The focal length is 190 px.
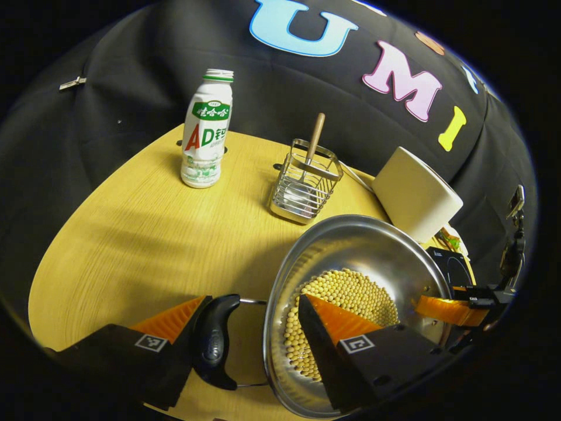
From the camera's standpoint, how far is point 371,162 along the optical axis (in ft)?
2.255

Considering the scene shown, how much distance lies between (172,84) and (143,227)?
0.517 metres

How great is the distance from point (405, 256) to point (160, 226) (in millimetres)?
339

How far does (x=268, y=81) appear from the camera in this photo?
0.444m

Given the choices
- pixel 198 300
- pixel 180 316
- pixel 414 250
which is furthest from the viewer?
pixel 414 250

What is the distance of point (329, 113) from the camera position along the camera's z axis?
53.9 cm

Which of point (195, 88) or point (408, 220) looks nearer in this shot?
point (408, 220)

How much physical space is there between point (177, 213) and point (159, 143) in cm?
23.9

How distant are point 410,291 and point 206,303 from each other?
0.286m

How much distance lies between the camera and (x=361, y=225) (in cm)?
22.1

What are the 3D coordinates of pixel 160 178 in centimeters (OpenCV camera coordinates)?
(-18.5, -5.8, 25.0)

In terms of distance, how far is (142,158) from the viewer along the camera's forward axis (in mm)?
271

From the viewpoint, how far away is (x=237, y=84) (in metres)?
0.436

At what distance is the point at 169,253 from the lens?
173 mm

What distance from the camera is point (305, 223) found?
0.279 m

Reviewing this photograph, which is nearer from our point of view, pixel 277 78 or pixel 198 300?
pixel 198 300

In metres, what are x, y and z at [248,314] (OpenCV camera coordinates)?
(-0.029, 0.114, 0.155)
